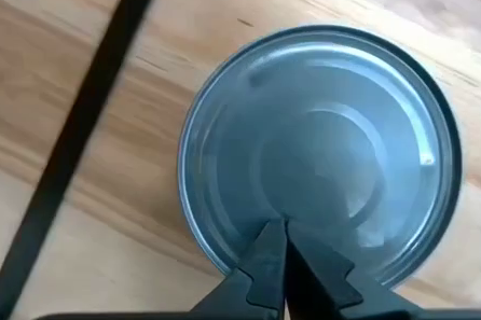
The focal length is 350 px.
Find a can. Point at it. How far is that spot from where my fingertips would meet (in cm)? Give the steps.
Where the fingertips would meet: at (286, 238), depth ≈ 10.9 cm
Can: at (318, 145), depth ≈ 11.2 cm
Forward = object depth − fingertip depth = 11.2 − 10.9 = 0.3 cm
Right of the fingertips ≈ 1.0 cm
Down from the fingertips ≈ -2.9 cm
Total distance = √(forward² + right² + down²) = √(0.3² + 1.0² + (-2.9)²) = 3.1 cm
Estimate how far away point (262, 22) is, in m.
0.124
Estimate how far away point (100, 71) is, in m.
0.124
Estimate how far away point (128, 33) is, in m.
0.123
